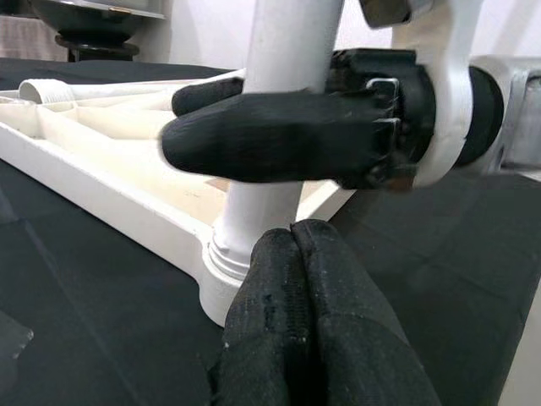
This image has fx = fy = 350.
- please estimate depth for the spot at pixel (162, 285)
Answer in cm. Leave out the unit.
= 20.2
- please estimate depth for the spot at pixel (243, 216)
Answer in cm. Leave out the unit.
= 15.9
- please estimate depth for the spot at pixel (309, 322)
Answer in cm. Leave out the unit.
= 6.1
- please estimate depth for the spot at pixel (270, 250)
Answer in cm. Leave out the unit.
= 7.7
- please estimate depth for the spot at pixel (292, 205)
Answer in cm. Leave out the unit.
= 15.8
- please estimate depth for the spot at pixel (119, 92)
Answer in cm. Leave out the unit.
= 39.0
- Is the spot at pixel (217, 329) less than 40 centimeters from the camera?
= yes
